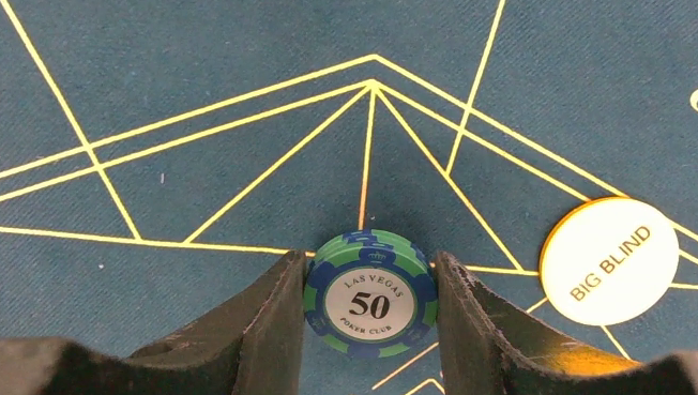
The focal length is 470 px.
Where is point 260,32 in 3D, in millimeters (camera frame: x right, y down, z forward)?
(-27, -50, 144)

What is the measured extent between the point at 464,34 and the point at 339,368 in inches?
4.94

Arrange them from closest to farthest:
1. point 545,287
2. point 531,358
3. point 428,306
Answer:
1. point 531,358
2. point 428,306
3. point 545,287

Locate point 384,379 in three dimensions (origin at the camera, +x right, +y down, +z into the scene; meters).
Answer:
(0.014, 0.070, 0.176)

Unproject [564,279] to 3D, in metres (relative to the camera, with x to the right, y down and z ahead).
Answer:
(0.076, 0.029, 0.160)

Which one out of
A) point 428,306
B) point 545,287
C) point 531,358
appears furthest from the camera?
point 545,287

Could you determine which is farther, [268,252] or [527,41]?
[268,252]

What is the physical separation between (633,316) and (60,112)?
208 millimetres

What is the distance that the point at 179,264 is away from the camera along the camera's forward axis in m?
0.165

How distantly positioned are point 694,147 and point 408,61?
100 mm

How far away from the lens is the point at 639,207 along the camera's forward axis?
152mm

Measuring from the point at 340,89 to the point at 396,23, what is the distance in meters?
0.026

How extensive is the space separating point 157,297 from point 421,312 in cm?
9.5

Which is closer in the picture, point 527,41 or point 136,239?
point 527,41

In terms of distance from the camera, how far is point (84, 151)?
0.156 metres

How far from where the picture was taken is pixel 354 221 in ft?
0.523

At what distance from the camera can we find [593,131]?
148 millimetres

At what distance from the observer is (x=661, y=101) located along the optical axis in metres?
0.145

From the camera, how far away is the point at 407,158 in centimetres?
15.3

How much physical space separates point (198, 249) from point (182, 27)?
72mm

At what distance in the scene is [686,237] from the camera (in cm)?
15.6

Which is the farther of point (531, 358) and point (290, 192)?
point (290, 192)

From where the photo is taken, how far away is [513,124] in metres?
0.149
